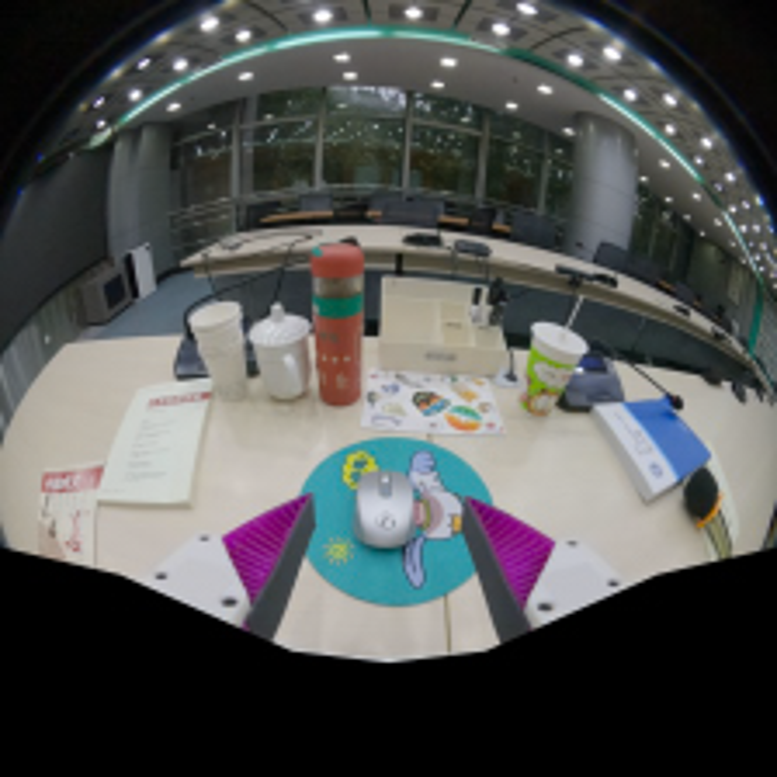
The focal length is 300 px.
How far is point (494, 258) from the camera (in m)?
1.411
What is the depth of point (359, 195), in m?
4.146
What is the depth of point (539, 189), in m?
4.135
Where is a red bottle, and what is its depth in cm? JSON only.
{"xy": [338, 268], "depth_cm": 33.2}
